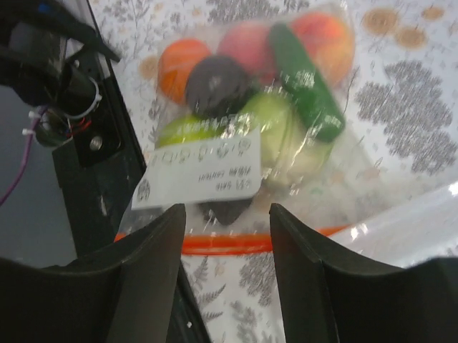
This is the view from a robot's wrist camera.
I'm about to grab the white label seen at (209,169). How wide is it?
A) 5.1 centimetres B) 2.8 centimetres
A
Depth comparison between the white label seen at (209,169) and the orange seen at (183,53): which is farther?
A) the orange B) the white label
A
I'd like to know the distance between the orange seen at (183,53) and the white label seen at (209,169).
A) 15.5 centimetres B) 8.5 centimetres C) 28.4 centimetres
A
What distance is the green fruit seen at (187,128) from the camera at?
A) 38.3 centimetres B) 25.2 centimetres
B
